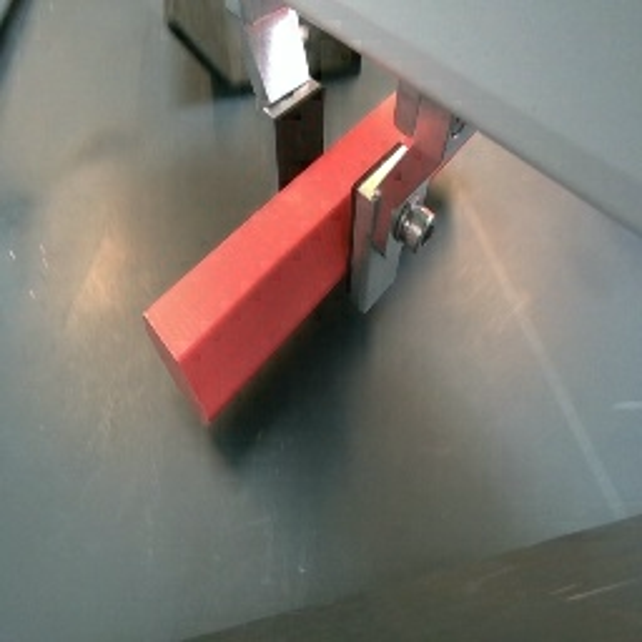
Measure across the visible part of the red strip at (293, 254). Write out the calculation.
Actual size ≈ 3.5 cm
Endpoints: (254, 215), (328, 289)
Size in pixels = √((328 - 254)² + (289 - 215)²) = 105 px
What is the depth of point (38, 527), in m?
0.121
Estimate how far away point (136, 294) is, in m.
0.163
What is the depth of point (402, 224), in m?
0.125
